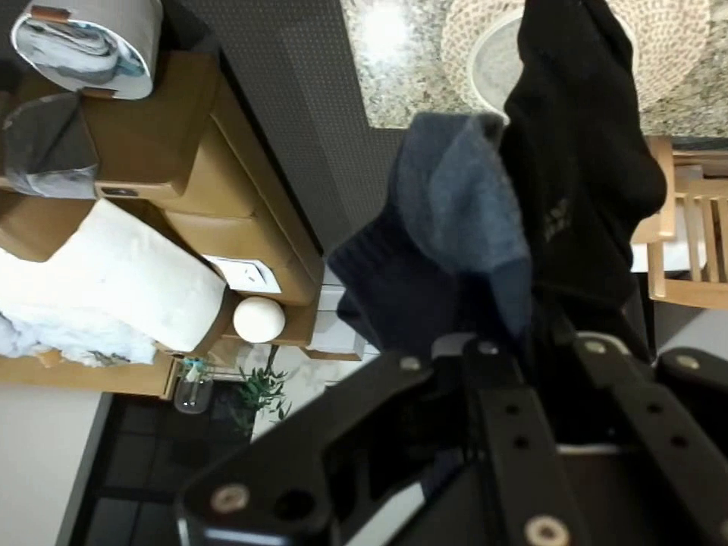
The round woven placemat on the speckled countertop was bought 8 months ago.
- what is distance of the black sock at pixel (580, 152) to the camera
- approx. 15.9 centimetres
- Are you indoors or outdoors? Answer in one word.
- Indoors
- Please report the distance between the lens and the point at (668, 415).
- approx. 9.2 centimetres
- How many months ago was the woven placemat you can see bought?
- The woven placemat was bought 8 months ago.
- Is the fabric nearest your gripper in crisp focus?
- No, it's somewhat blurry.
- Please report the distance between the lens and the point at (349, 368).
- approx. 415.9 centimetres
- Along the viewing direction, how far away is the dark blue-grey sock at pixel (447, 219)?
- approx. 13.8 centimetres
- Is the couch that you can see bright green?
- No, the couch is tan or brown.
